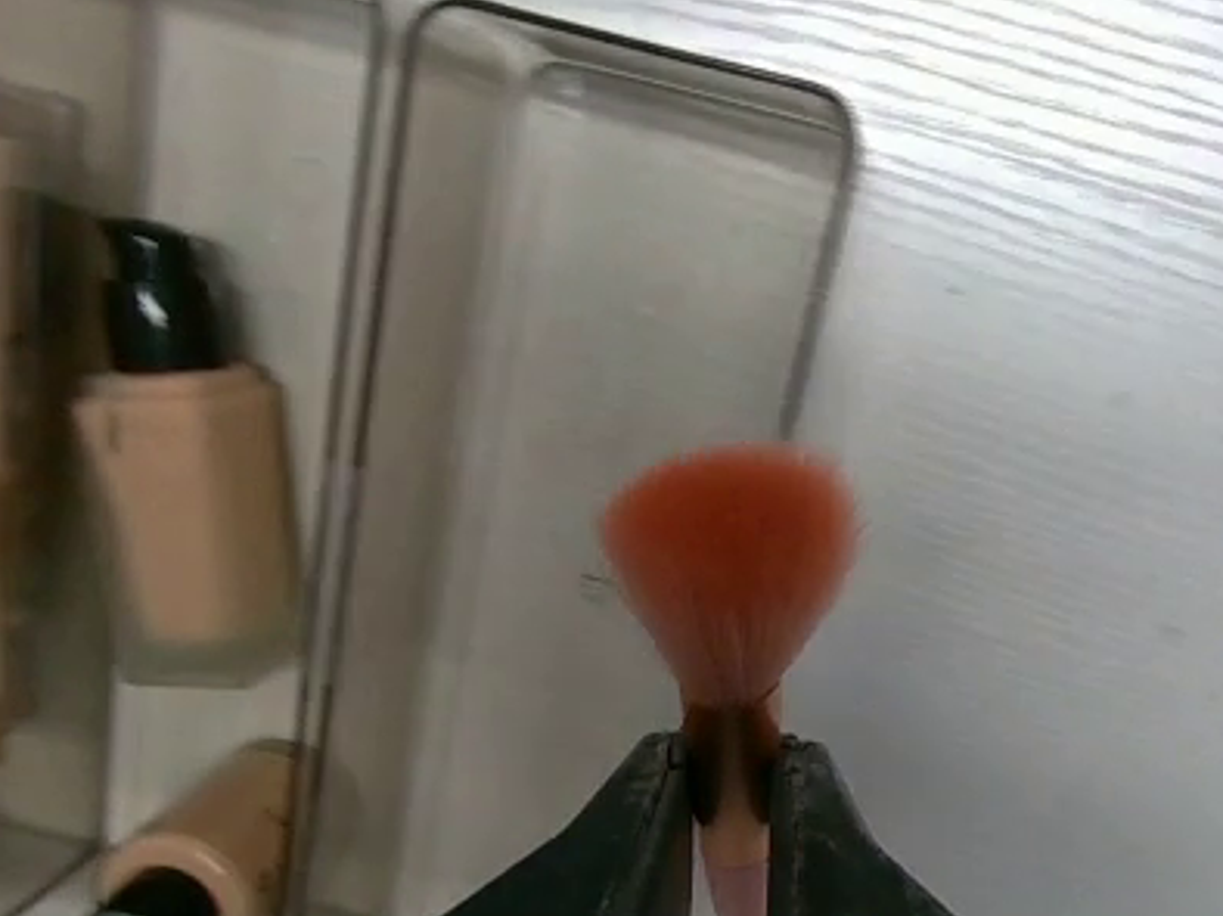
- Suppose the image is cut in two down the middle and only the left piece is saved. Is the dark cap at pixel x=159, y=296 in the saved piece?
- yes
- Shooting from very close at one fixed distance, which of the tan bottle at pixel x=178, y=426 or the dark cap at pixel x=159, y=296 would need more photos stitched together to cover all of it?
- the tan bottle
